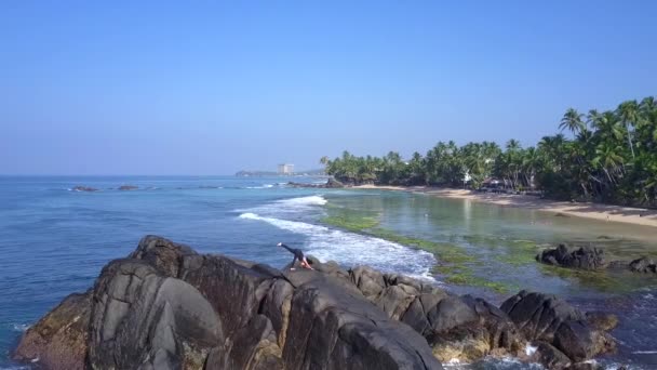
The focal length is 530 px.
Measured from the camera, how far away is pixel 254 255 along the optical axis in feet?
123

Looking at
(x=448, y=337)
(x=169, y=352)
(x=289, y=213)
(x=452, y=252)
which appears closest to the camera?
(x=169, y=352)

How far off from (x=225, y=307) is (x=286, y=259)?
1956 cm

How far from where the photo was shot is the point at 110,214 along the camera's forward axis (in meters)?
71.2

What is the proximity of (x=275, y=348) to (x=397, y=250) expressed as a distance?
85.2 feet

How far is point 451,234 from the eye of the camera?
50.4 m

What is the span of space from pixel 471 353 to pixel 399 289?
3770mm

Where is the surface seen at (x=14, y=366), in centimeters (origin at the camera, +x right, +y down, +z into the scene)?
(-1032, 595, 1731)

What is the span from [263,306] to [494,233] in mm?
40696

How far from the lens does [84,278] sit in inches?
1164

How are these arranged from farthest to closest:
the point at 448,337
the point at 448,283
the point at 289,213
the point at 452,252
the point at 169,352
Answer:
1. the point at 289,213
2. the point at 452,252
3. the point at 448,283
4. the point at 448,337
5. the point at 169,352

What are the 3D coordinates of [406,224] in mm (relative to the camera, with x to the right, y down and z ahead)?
(8778, 4419, 59000)

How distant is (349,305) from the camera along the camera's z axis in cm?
1465

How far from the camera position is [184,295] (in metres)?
16.1

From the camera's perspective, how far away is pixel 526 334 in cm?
1994

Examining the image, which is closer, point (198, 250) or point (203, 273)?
point (203, 273)

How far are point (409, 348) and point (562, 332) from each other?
9.21 m

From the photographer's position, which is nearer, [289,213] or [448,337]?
[448,337]

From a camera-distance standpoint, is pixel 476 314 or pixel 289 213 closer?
pixel 476 314

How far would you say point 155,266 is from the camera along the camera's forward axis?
18.5 m

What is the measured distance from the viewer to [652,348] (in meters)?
19.1

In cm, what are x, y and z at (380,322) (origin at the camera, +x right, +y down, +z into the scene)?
(140, 368, 1405)

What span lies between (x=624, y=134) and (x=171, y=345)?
8169 centimetres
